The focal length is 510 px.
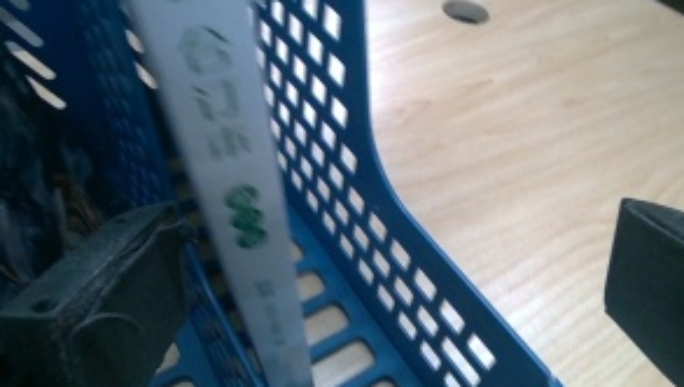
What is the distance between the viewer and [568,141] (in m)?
0.395

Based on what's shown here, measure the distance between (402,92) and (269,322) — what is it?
28.8 centimetres

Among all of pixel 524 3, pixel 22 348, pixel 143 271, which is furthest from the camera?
pixel 524 3

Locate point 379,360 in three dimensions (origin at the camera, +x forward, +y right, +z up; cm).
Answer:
(25.1, 1.9, -8.3)

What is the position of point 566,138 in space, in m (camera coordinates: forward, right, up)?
(0.397, 0.176, 0.043)

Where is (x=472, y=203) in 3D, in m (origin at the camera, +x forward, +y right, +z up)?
(0.338, 0.087, -0.007)

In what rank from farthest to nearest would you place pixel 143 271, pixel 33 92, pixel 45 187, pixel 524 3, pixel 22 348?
pixel 524 3, pixel 33 92, pixel 45 187, pixel 143 271, pixel 22 348

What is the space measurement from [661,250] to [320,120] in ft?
0.581

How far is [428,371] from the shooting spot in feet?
0.768

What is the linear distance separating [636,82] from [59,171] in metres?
0.474

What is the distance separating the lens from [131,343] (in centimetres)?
7.5

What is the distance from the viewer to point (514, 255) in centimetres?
31.2

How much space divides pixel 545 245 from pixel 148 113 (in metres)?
0.254

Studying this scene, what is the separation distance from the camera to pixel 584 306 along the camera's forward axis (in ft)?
0.959

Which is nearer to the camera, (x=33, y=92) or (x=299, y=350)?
(x=299, y=350)

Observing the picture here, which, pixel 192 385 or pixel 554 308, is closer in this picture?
pixel 192 385

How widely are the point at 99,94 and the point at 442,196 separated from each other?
21.4cm

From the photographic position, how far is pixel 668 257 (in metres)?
0.080

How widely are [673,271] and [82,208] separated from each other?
0.238 metres

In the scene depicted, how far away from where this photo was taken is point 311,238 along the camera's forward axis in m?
0.295

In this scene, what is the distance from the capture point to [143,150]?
19.3 centimetres

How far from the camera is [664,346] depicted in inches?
3.23

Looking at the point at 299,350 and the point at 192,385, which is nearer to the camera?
the point at 299,350
